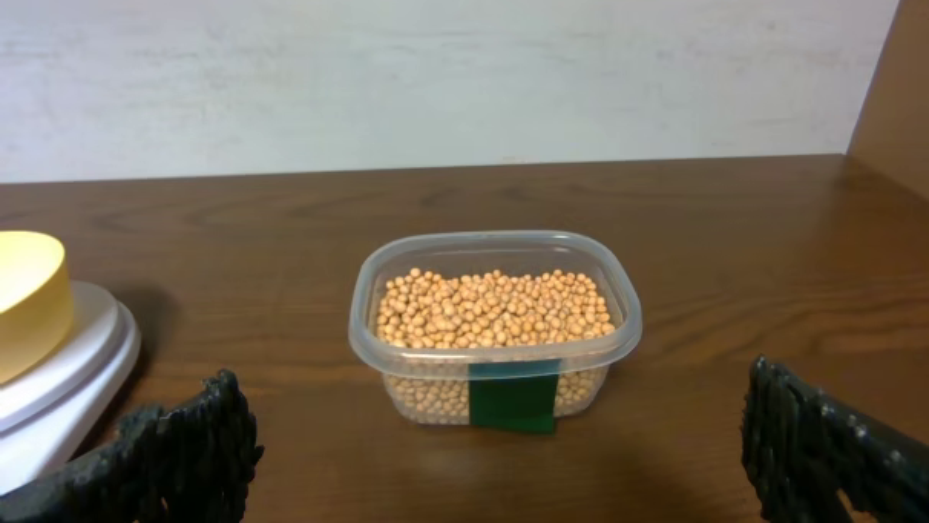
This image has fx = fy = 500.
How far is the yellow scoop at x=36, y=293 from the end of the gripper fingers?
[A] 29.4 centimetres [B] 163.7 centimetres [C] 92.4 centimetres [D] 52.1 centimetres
A
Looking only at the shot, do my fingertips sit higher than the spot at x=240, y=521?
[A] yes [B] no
A
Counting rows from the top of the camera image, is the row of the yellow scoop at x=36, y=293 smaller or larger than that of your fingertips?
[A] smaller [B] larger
A
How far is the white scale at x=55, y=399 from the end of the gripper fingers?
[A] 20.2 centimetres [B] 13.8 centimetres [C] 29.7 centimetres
C
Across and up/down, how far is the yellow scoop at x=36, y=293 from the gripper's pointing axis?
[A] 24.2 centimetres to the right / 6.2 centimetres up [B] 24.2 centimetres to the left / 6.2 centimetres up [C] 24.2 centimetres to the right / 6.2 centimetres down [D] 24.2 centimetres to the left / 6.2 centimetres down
D
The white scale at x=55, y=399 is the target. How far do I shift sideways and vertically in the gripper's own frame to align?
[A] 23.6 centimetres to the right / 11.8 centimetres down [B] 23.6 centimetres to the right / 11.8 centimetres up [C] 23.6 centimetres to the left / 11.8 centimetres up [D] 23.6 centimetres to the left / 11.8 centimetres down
D
